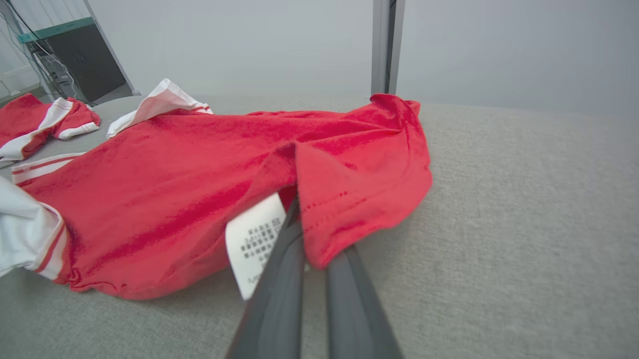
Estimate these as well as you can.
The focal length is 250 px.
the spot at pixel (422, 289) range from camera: 143 mm
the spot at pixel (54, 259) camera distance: 168 mm
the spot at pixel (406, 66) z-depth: 578 mm
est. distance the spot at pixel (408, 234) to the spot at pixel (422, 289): 39 mm
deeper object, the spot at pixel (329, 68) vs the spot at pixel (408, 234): the spot at pixel (329, 68)
